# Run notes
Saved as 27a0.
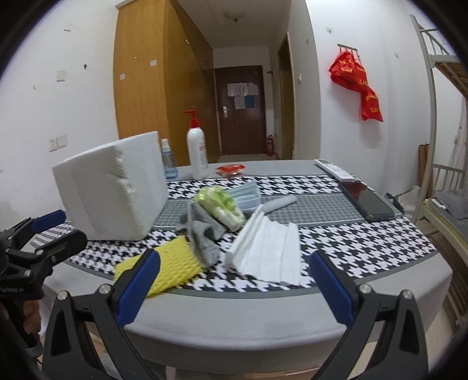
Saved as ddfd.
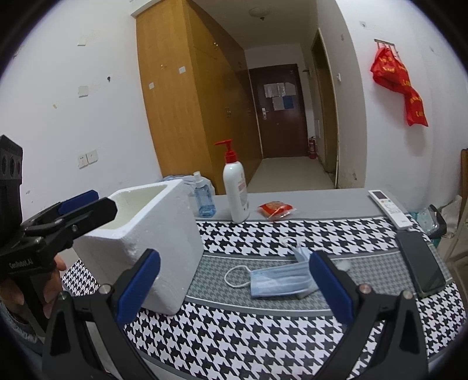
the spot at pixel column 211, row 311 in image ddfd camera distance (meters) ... 0.231
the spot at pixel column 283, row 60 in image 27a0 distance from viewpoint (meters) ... 2.071
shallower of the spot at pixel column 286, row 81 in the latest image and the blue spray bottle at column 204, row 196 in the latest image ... blue spray bottle at column 204, row 196 in the latest image
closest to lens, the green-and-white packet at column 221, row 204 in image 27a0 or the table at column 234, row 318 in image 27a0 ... table
